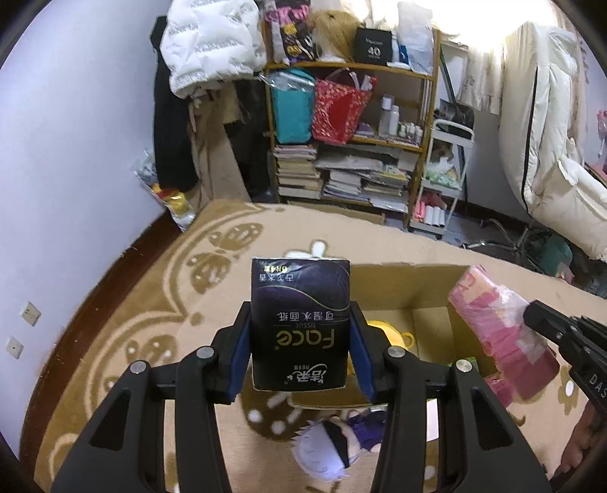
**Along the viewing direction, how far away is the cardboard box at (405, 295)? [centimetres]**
about 29.0 centimetres

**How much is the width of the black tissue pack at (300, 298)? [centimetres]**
about 4.5 centimetres

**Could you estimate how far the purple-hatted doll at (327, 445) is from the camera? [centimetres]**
about 16.7 centimetres

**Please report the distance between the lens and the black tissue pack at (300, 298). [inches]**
about 4.0 inches

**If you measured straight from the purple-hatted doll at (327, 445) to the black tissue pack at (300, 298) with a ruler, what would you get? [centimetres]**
about 18.7 centimetres

